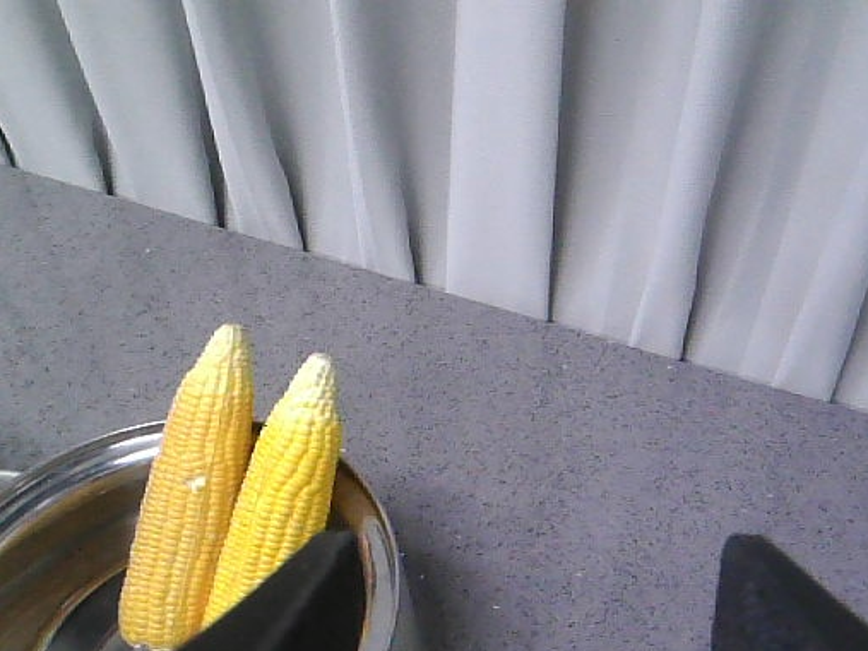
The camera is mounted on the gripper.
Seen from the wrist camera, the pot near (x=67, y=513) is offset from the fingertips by 25.8 centimetres to the left.
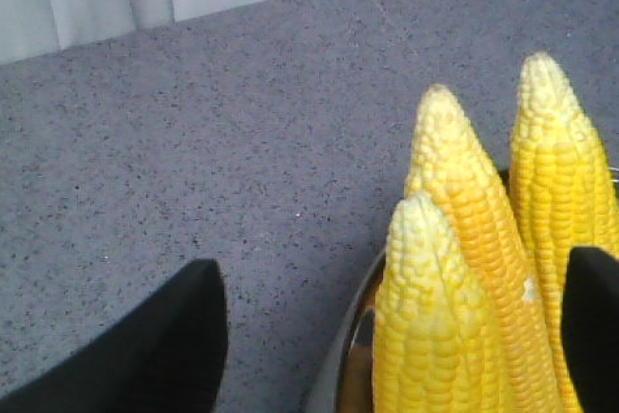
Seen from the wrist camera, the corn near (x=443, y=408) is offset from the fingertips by 1.7 centimetres to the right.
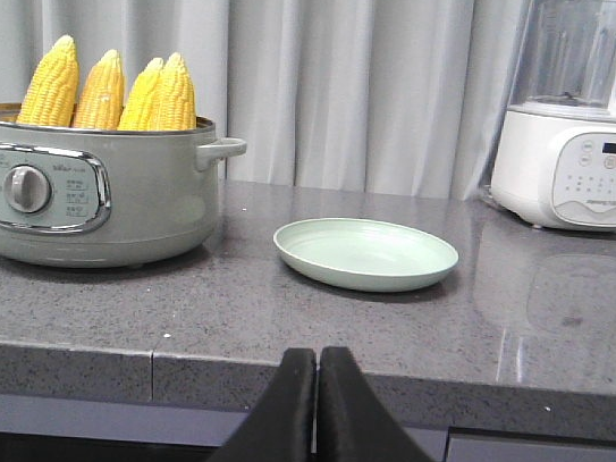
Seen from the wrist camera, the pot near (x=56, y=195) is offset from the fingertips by 21.8 centimetres to the left.
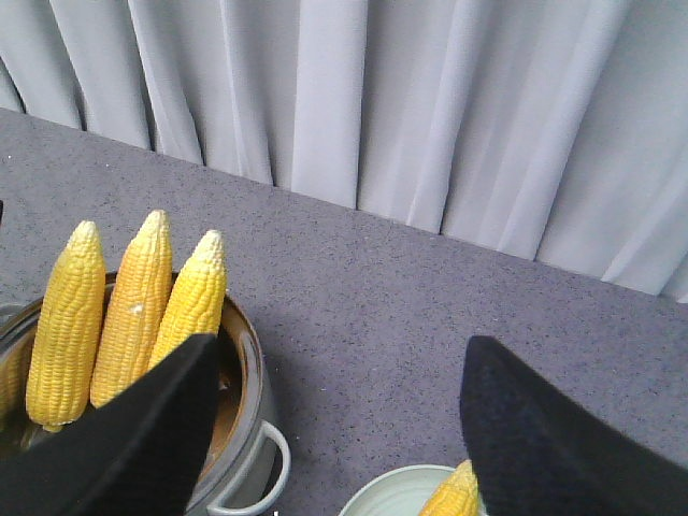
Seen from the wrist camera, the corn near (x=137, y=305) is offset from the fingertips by 16.9 centimetres to the left.
